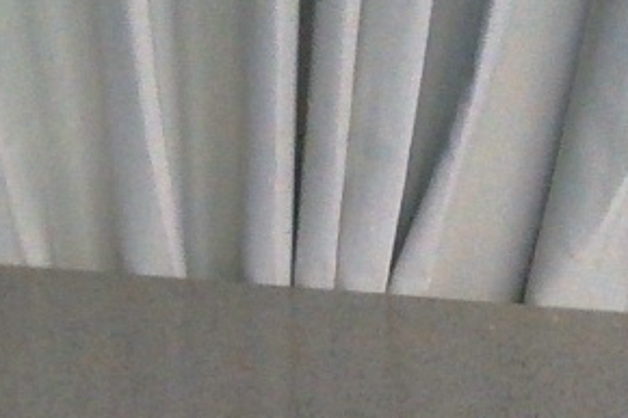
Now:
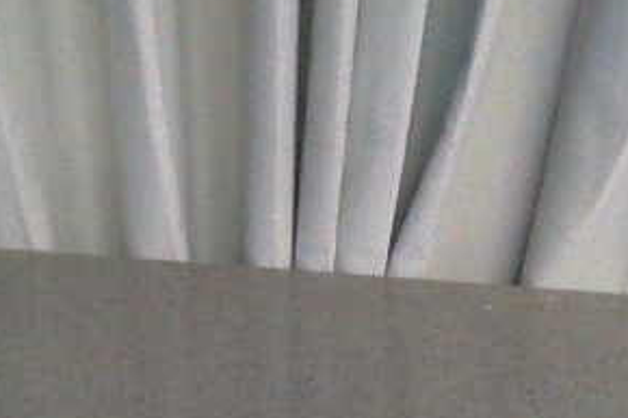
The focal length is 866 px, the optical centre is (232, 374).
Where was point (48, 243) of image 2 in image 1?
[43, 259]
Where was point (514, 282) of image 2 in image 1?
[518, 301]
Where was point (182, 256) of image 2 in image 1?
[180, 272]
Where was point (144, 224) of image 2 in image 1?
[141, 239]
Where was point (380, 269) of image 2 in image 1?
[381, 287]
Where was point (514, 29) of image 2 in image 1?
[519, 44]
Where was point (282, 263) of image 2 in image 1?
[281, 280]
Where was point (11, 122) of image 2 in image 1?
[5, 136]
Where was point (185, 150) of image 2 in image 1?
[182, 165]
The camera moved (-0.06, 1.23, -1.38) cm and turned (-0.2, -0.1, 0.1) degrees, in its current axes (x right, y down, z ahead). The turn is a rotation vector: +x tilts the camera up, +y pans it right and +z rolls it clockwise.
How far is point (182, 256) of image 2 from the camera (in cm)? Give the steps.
Same point in image 1: (180, 272)
Lens distortion: small
Corrected for the turn = (180, 272) rotated by (0.2, 0.1, -0.1) degrees = (181, 269)
Parallax in y = 269 - 256 = 13 px
Pixels from centre = 269 - 374 = -105 px
Depth = (focal length × move down - pixels from centre × move ahead) / parallax = (866 × 1.23 - (-105) × (-1.38)) / 13 = (1065.18 - 144.9) / 13 = 920.28 / 13 = 70.8 cm
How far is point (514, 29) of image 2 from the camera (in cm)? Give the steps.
Same point in image 1: (519, 44)
Lens distortion: small
Corrected for the turn = (519, 44) rotated by (0.2, 0.1, -0.1) degrees = (520, 40)
Parallax in y = 40 - 29 = 11 px
Pixels from centre = 40 - 374 = -334 px
Depth = (focal length × move down - pixels from centre × move ahead) / parallax = (866 × 1.23 - (-334) × (-1.38)) / 11 = (1065.18 - 460.92) / 11 = 604.26 / 11 = 54.9 cm
